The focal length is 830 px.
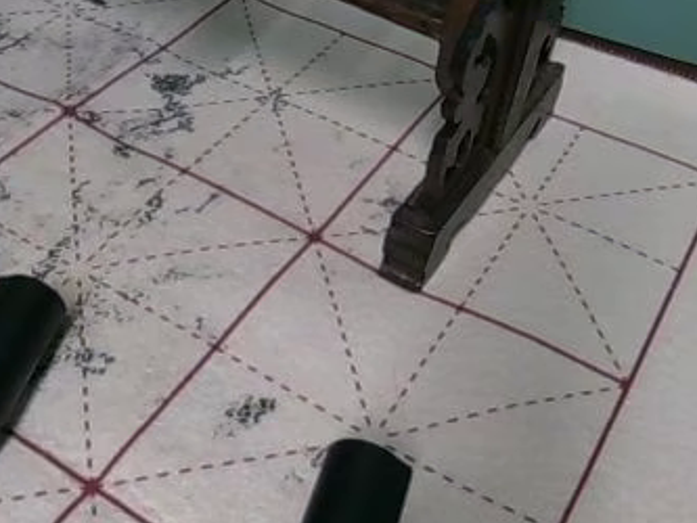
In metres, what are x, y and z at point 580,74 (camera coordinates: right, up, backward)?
(0.085, 0.069, -0.313)

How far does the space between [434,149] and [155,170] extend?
0.097 m

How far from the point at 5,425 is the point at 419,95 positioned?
0.596 feet

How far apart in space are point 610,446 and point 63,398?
0.140 m

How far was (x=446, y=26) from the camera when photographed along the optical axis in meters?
0.232

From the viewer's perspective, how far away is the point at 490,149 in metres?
0.248

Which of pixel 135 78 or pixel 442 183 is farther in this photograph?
pixel 135 78

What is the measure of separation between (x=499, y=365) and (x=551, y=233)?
55 mm

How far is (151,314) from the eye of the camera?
0.228 m

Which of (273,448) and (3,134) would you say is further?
(3,134)

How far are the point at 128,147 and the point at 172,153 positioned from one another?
0.015 meters

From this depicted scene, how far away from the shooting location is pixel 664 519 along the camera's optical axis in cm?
19.6

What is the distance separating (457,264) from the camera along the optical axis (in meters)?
0.248

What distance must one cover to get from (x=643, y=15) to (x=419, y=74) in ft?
0.291

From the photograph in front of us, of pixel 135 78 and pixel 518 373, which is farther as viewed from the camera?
pixel 135 78

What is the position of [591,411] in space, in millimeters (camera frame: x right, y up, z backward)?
(63, -39, -216)

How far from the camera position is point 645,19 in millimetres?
323

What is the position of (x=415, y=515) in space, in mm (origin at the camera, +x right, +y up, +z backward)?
(16, -60, -193)

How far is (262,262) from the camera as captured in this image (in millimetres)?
243

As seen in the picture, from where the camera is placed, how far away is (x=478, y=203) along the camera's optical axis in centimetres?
26.0

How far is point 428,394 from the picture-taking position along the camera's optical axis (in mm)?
216
